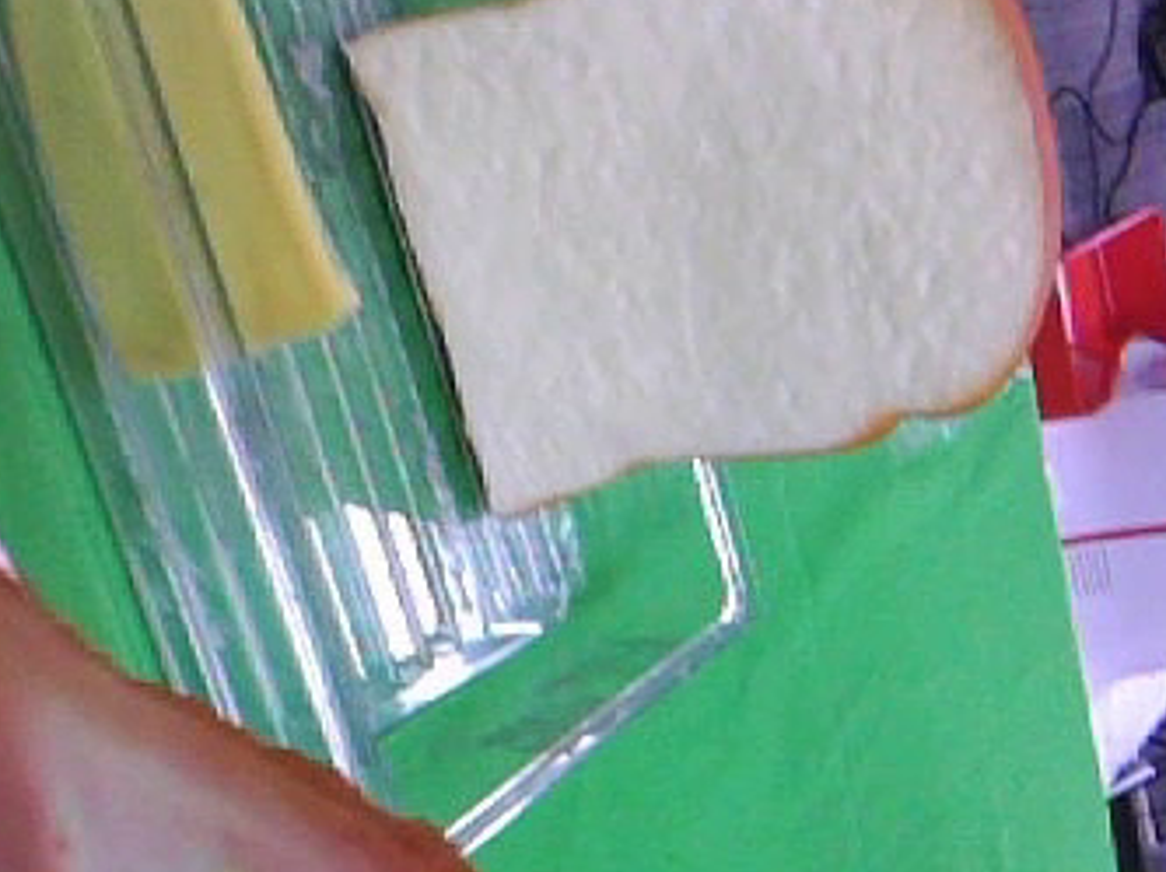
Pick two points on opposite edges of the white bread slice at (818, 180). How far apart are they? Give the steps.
Actual size ≈ 13.2 cm
Edges: (425, 286), (1047, 119)
Apparent size = √((1047 − 425)² + (286 − 119)²) = 644 px
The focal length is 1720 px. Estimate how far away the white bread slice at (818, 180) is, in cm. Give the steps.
Distance = focal length × actual size / apparent size = 1720 × 13.2 / 644 = 35.3 cm
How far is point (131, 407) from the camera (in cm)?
30.7
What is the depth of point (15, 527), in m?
0.295
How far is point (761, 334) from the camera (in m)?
0.345
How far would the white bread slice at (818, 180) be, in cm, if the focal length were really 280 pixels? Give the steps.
Distance = focal length × actual size / apparent size = 280 × 13.2 / 644 = 5.7 cm
